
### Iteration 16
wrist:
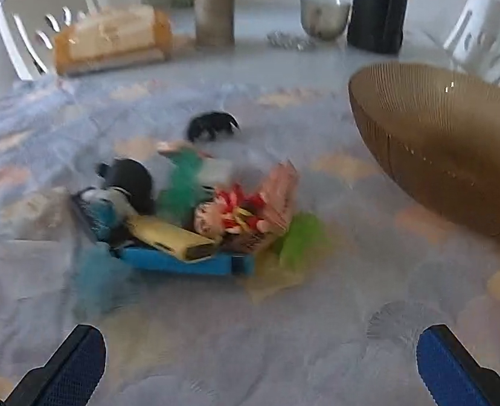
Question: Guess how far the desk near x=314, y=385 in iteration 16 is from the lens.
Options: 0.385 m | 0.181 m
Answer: 0.181 m


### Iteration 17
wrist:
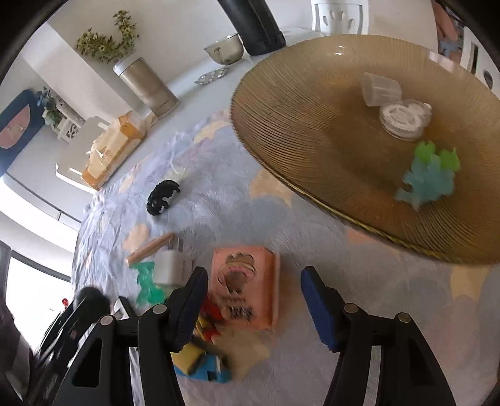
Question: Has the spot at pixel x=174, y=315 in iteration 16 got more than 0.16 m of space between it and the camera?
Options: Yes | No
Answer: Yes

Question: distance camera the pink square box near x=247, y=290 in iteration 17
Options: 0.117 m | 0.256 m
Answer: 0.117 m


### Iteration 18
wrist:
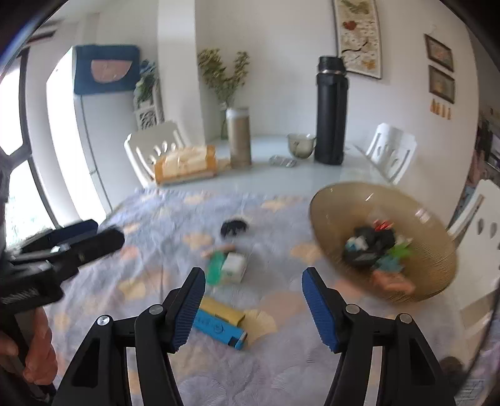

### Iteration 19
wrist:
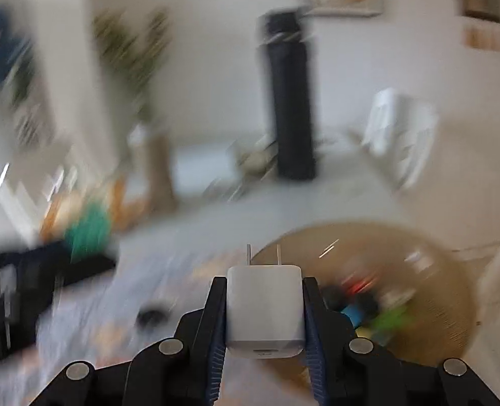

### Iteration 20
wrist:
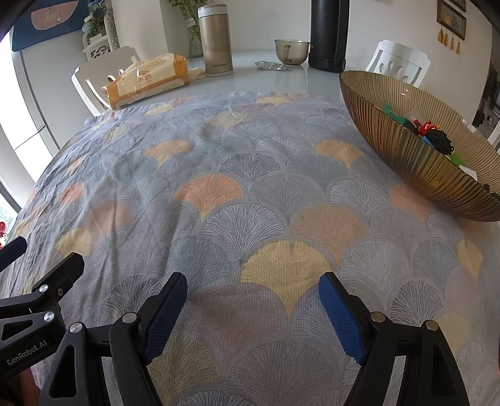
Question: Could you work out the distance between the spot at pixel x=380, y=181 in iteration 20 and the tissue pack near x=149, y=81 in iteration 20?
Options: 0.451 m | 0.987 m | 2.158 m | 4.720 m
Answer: 0.451 m

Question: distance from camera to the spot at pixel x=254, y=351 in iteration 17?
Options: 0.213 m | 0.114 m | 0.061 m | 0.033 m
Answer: 0.114 m

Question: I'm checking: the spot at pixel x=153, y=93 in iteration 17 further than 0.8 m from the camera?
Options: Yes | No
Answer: No

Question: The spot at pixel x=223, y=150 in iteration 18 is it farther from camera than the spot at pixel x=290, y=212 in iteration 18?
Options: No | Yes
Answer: Yes

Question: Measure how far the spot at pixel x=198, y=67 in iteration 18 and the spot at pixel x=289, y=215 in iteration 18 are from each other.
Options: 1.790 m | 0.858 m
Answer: 0.858 m

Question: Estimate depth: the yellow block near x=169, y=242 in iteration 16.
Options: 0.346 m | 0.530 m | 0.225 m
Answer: 0.225 m

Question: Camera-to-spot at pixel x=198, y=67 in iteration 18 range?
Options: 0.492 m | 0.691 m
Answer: 0.691 m

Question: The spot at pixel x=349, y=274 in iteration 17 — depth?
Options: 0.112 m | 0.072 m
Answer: 0.112 m

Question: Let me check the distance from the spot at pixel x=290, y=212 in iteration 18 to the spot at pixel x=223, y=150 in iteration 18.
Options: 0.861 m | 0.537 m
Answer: 0.537 m

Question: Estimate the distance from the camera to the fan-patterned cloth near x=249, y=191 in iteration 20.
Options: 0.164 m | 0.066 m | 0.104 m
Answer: 0.164 m

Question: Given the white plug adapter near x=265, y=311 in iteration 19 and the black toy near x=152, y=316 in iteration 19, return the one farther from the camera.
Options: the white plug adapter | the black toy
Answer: the black toy

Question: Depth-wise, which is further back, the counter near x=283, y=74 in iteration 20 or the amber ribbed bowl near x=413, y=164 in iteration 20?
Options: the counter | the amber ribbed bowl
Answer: the counter

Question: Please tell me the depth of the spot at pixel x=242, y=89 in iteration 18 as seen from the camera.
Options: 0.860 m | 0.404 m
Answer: 0.860 m

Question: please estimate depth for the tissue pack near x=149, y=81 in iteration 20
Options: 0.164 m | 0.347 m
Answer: 0.347 m

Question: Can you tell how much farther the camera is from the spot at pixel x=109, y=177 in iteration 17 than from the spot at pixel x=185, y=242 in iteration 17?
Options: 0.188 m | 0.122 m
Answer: 0.188 m

